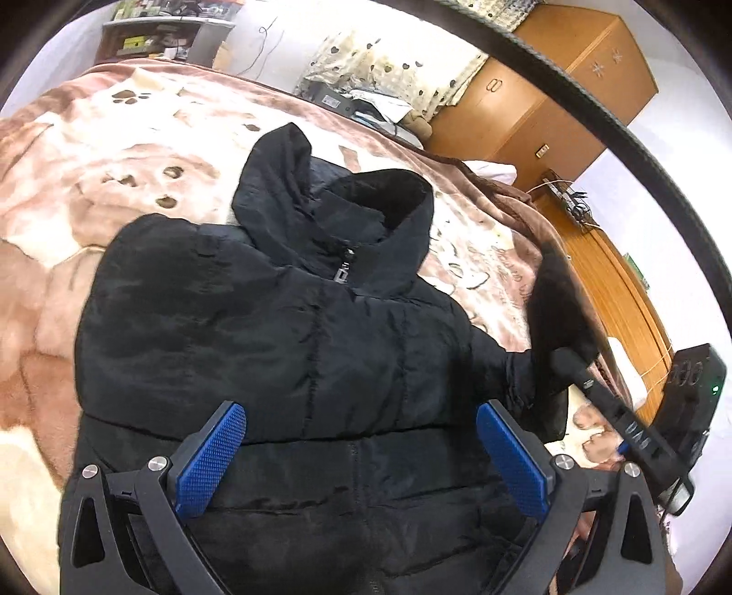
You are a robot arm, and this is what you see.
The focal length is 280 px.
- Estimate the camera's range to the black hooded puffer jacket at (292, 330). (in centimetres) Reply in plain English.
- The black hooded puffer jacket at (292, 330) has a depth from the camera of 20.6 cm.
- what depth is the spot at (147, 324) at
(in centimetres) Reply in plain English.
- The depth at the spot at (147, 324) is 15.6 cm.
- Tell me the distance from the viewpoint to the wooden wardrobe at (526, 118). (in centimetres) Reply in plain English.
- The z-distance from the camera to the wooden wardrobe at (526, 118) is 84.7 cm.
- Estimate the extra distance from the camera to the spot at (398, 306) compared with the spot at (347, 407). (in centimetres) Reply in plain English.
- With the spot at (347, 407) set to zero depth, the spot at (398, 306) sits at 8.4 cm.
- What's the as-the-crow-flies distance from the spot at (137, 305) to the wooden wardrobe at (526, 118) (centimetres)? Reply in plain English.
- Measured point to point, the spot at (137, 305) and the wooden wardrobe at (526, 118) are 142.8 cm apart.
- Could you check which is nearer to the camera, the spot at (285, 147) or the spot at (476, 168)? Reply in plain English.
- In this photo, of the spot at (285, 147) and the spot at (476, 168), the one closer to the camera is the spot at (285, 147).
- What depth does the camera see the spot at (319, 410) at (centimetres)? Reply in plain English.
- The camera sees the spot at (319, 410) at a depth of 20.3 cm.
